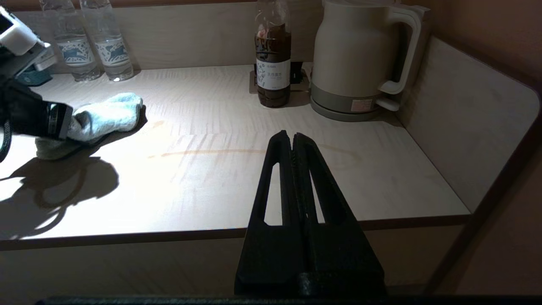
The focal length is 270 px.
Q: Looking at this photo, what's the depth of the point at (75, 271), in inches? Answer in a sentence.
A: From the viewpoint of this photo, the point at (75, 271) is 14.2 in away.
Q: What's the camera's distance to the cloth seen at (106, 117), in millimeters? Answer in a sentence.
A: In camera coordinates, the cloth seen at (106, 117) has a depth of 464 mm.
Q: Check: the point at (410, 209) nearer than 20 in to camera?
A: Yes
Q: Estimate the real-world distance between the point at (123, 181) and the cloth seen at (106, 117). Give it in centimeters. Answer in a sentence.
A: A straight line from the point at (123, 181) to the cloth seen at (106, 117) would be 14.1 cm long.
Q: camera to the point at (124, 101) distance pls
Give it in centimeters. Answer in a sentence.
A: The point at (124, 101) appears at a camera distance of 51.1 cm.
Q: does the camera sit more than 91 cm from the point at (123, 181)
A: No
